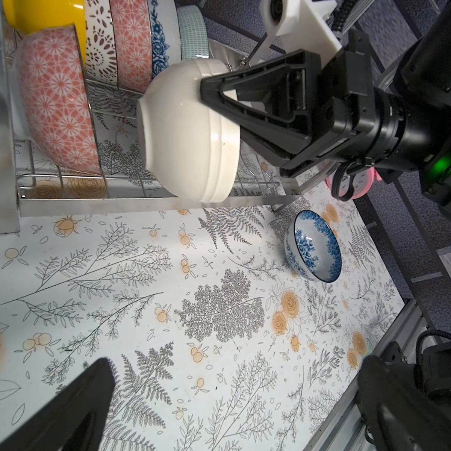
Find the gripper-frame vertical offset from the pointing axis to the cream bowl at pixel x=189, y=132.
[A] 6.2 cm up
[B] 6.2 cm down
A
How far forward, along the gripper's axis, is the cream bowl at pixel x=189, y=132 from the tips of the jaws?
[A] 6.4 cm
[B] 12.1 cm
B
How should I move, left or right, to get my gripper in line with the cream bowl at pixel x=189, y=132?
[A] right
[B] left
B
